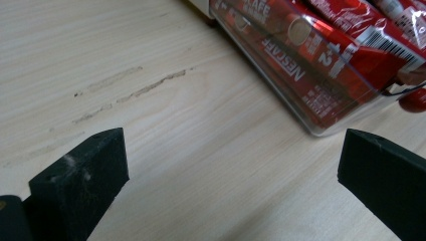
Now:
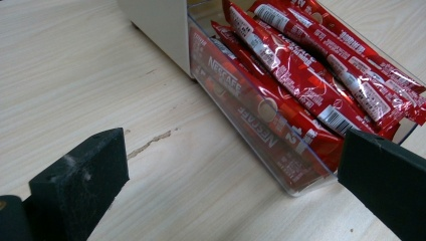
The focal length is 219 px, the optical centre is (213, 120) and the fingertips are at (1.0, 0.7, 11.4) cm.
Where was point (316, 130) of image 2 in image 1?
[357, 45]
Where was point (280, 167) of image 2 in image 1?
[306, 102]
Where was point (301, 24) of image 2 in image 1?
out of view
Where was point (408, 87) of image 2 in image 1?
out of view
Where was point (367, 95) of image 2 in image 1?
[410, 22]
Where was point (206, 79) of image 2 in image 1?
[227, 14]
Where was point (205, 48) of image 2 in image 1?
out of view
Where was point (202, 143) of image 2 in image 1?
[219, 83]
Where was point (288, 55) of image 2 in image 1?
out of view
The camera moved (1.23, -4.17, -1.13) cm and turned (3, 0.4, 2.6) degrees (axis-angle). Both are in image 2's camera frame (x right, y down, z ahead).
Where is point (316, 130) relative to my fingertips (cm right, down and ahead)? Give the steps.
In image 1: (357, 45)
Lens distortion: small
Corrected for the turn = (357, 45) rotated by (-3, -0.4, -2.6) degrees = (349, 52)
Parallax in y = 52 − 130 = -78 px
Pixels from centre = 52 − 120 = -68 px
Depth = (focal length × move down − pixels from centre × move ahead) ÷ parallax = (219 × (-4.17) − (-68) × (-1.13)) ÷ (-78) = (-913.23 − 76.84) ÷ (-78) = -990.07 ÷ (-78) = 12.7 cm
Right of the camera = (x − centre x) × depth ÷ focal length = (316 − 213) × 12.7 ÷ 219 = 6.0 cm
Down from the camera = (y − centre y) × depth ÷ focal length = (130 − 120) × 12.7 ÷ 219 = 0.6 cm
From the fingertips = (right, down, depth) − fingertips = (6.0, 0.6, 12.7) − (1.0, 0.7, 11.4) = (5.0, -0.1, 1.3) cm
Would closing now pinch that exact spot? no
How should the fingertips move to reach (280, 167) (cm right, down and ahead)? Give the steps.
In image 1: (306, 102)
Lens distortion: small
Corrected for the turn = (306, 102) rotated by (-3, -0.4, -2.6) degrees = (303, 109)
Parallax in y = 109 − 167 = -58 px
Pixels from centre = 109 − 120 = -11 px
Depth = (focal length × move down − pixels from centre × move ahead) ÷ parallax = (219 × (-4.17) − (-11) × (-1.13)) ÷ (-58) = (-913.23 − 12.43) ÷ (-58) = -925.66 ÷ (-58) = 16.0 cm
Right of the camera = (x − centre x) × depth ÷ focal length = (280 − 213) × 16.0 ÷ 219 = 4.9 cm
Down from the camera = (y − centre y) × depth ÷ focal length = (167 − 120) × 16.0 ÷ 219 = 3.4 cm
From the fingertips = (right, down, depth) − fingertips = (4.9, 3.4, 16.0) − (1.0, 0.7, 11.4) = (3.9, 2.7, 4.6) cm
Would closing now pinch that exact spot? no
